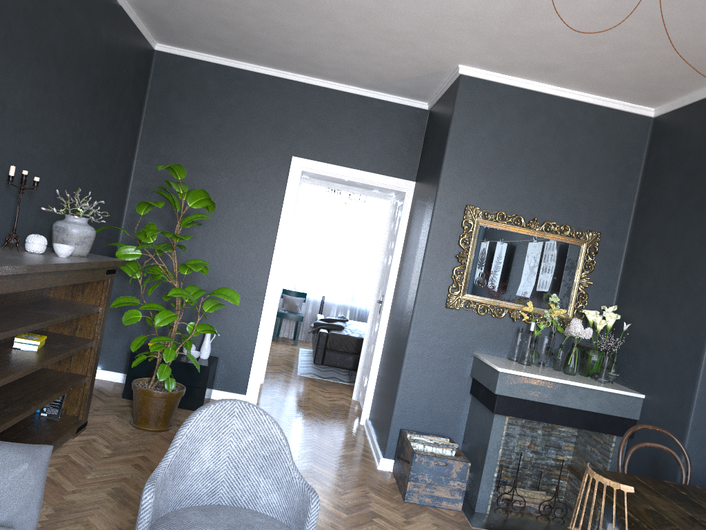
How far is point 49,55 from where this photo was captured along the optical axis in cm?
350

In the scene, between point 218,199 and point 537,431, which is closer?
point 537,431

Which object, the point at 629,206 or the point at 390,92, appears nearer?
the point at 629,206

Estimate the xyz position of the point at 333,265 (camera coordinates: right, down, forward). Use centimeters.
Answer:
(-33, -16, 1012)

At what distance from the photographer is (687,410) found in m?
3.57

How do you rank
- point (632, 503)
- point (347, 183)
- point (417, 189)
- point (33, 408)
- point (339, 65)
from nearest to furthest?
point (632, 503), point (33, 408), point (339, 65), point (417, 189), point (347, 183)

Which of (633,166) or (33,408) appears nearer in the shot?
(33,408)

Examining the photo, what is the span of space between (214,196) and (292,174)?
28.7 inches

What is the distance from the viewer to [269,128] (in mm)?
5485

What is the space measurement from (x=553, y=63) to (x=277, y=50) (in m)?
2.15

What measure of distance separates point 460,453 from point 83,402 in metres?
2.54

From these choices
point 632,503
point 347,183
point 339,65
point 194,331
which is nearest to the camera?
point 632,503

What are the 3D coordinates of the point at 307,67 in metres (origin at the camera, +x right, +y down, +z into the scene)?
(-0.38, -1.76, 5.21)

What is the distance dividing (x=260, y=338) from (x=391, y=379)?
1.36m

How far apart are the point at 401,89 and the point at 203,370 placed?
9.54 ft

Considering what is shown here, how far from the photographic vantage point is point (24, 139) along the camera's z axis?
11.1 ft

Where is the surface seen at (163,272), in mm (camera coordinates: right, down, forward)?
(-1365, -18, 4410)

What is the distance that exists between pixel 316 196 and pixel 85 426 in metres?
6.51

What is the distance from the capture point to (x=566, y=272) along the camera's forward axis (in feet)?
14.9

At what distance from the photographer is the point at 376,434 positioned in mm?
5047

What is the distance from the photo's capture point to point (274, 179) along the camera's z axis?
550 centimetres

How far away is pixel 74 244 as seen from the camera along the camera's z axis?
11.8 feet

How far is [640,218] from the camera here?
4489mm
